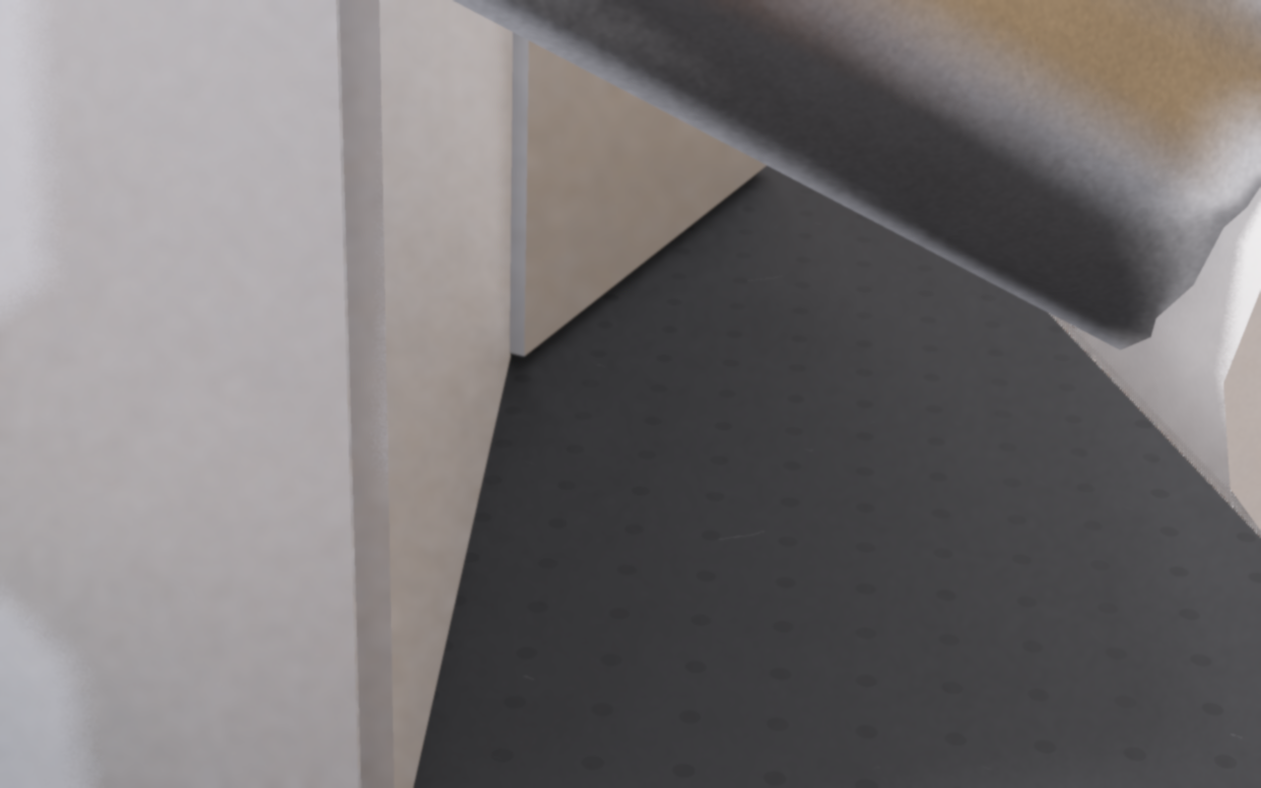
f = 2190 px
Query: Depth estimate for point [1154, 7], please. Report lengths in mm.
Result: 287
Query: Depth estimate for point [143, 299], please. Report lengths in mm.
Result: 453
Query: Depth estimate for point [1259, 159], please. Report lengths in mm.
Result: 297
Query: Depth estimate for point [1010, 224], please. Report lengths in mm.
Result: 299
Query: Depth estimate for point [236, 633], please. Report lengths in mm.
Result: 490
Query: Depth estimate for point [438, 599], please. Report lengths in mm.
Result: 583
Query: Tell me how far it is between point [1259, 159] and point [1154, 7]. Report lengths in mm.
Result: 27
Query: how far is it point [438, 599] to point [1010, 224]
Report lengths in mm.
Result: 312
